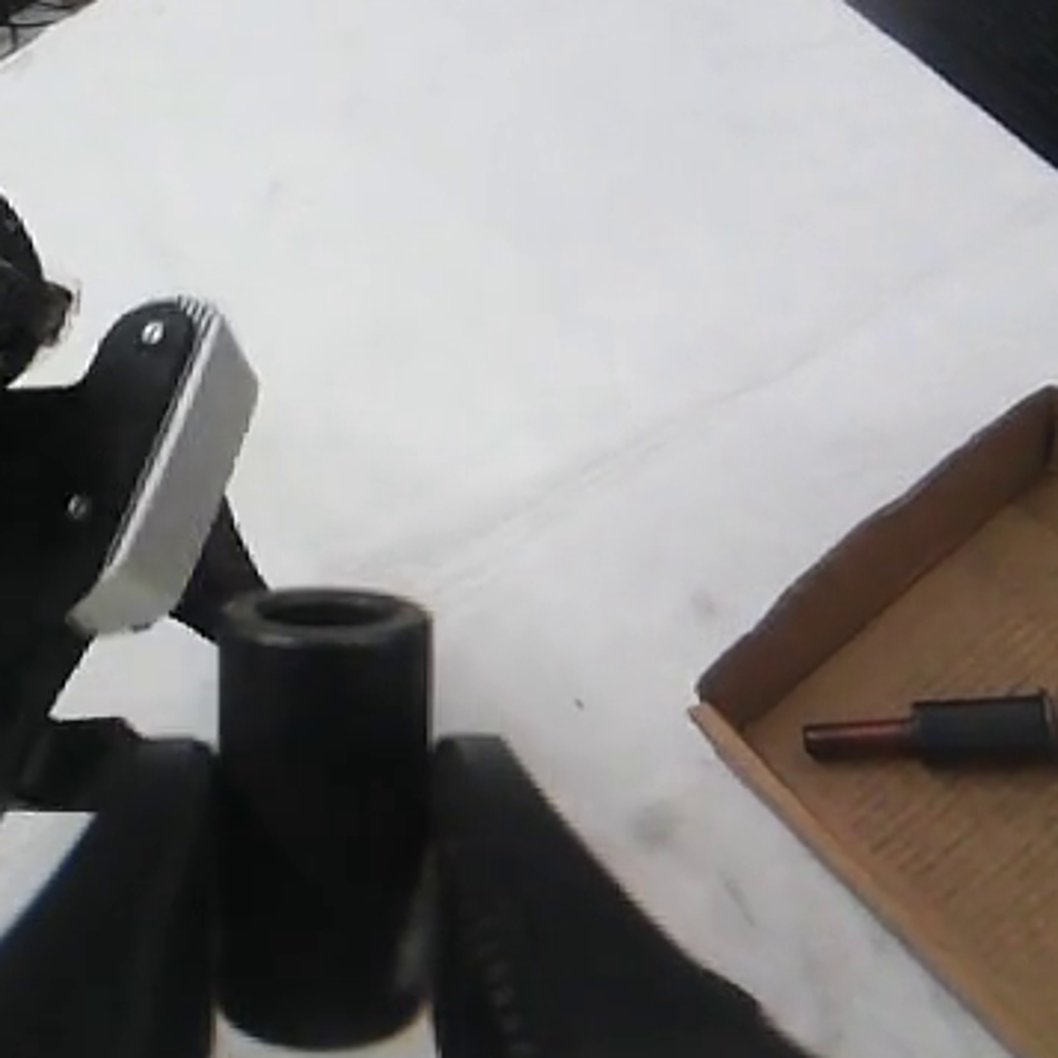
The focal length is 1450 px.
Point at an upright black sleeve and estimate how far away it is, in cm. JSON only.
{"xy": [324, 712], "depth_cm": 10.7}
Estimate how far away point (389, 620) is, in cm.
11.3
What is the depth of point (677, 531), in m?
0.498
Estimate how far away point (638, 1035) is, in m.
0.075
